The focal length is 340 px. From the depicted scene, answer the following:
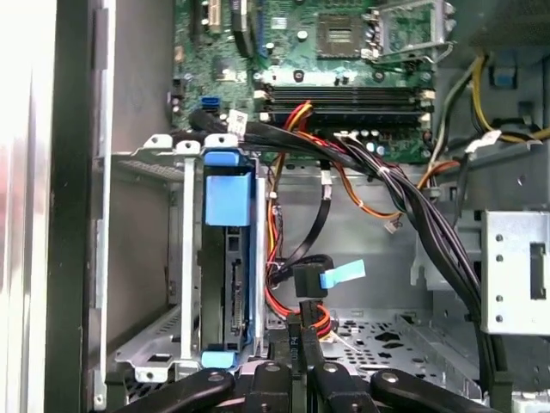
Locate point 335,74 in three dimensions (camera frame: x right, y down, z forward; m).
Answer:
(0.058, -0.127, 0.318)

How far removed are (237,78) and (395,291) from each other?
253 millimetres

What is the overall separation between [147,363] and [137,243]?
10.1 cm

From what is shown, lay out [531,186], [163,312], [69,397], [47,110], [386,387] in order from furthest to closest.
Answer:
1. [47,110]
2. [163,312]
3. [531,186]
4. [69,397]
5. [386,387]

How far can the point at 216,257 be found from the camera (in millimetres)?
183

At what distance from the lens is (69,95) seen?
0.167m

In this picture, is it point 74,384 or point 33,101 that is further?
point 33,101

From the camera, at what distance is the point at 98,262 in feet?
0.560

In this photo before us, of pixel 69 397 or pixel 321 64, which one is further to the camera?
pixel 321 64

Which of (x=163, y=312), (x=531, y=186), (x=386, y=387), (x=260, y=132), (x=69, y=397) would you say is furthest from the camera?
(x=163, y=312)

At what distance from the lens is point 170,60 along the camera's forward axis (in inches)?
12.64

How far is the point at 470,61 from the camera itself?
0.309m

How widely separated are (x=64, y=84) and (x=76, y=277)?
3.74 inches

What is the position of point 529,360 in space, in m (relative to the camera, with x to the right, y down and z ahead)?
(0.138, 0.081, 0.182)

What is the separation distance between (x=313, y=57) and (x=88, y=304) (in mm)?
276

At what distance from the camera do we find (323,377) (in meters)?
0.104

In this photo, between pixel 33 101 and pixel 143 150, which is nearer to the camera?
pixel 143 150

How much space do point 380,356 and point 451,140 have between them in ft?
0.681

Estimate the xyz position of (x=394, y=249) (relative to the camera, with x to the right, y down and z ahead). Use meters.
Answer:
(0.117, 0.038, 0.329)

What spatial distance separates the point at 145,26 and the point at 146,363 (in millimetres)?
246

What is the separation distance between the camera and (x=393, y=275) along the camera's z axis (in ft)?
1.077

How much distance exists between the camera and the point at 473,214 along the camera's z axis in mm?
243

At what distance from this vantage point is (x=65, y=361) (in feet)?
0.537
